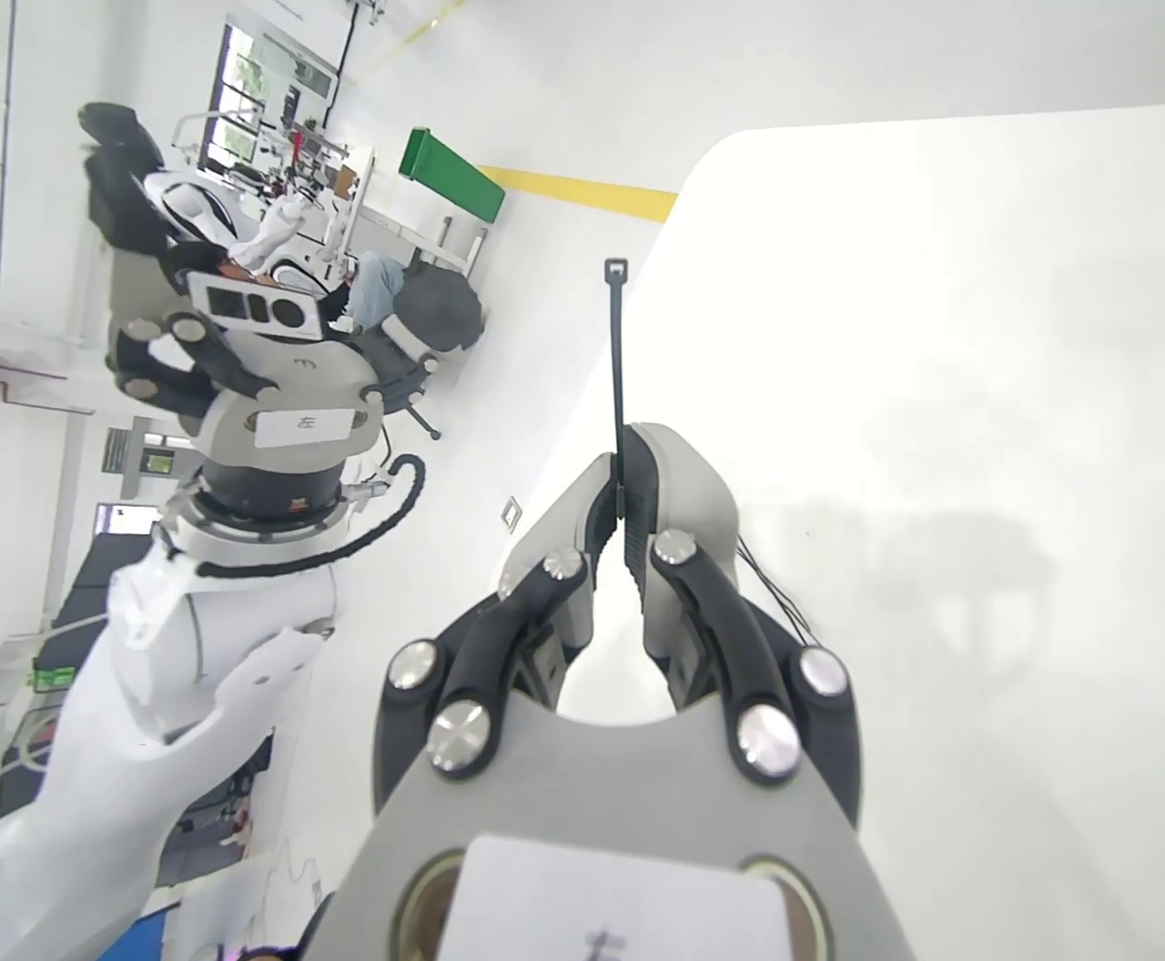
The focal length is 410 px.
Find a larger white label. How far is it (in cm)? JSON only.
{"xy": [523, 902], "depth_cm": 4.3}
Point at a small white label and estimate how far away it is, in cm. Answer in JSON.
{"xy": [280, 429], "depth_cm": 18.3}
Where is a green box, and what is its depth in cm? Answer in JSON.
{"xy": [426, 161], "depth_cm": 206.0}
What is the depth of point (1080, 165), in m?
0.21
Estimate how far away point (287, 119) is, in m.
4.67
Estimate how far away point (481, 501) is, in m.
1.94
